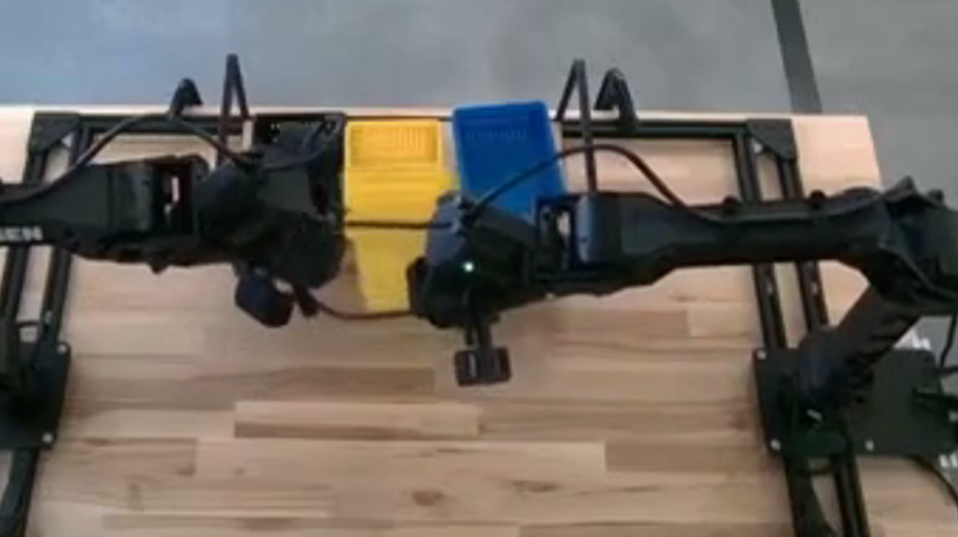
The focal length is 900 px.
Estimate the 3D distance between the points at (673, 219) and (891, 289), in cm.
16.7
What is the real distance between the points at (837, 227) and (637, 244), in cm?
14.1
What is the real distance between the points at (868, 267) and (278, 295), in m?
0.494
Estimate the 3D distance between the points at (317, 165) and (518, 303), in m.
0.216
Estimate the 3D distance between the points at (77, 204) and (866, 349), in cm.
70.0
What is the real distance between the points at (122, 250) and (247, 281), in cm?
17.8
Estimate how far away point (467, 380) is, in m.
0.820
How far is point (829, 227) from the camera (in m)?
0.655
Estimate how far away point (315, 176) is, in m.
0.807
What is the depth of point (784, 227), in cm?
66.5
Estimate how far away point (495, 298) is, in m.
0.789
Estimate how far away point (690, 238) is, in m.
0.683
